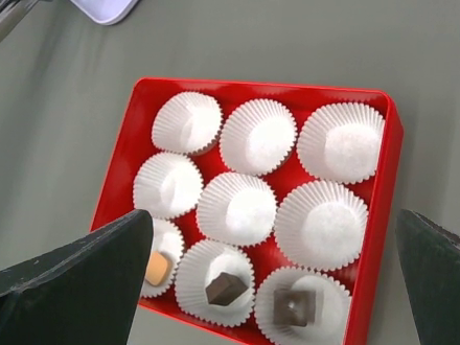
<question>Hit the red box at (133, 148) from its right side, as seen in the image: would it move toward the picture's middle?</question>
<answer>no</answer>
<question>If an object at the centre and the red box at (133, 148) were listed from right to left, would the red box at (133, 148) be listed after or before the centre object?</question>
<answer>after</answer>
